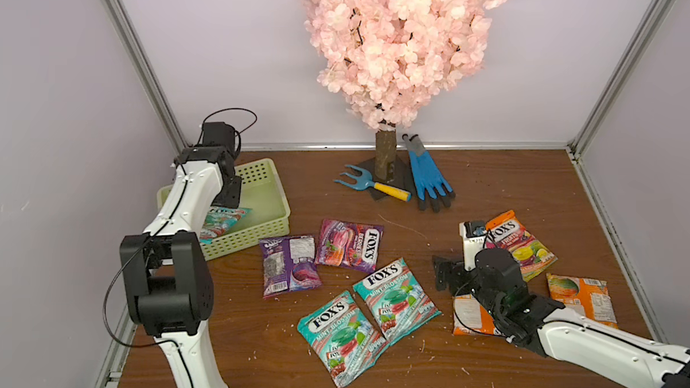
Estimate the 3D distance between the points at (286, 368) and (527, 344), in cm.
47.2
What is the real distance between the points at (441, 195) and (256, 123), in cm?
50.3
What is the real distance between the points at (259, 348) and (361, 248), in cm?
30.9
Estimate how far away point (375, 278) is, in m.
0.941
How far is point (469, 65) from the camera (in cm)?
79.9
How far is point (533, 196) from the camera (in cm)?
112.6
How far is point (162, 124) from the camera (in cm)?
115.2
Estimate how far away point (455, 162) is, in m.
1.191
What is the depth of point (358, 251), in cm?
98.0
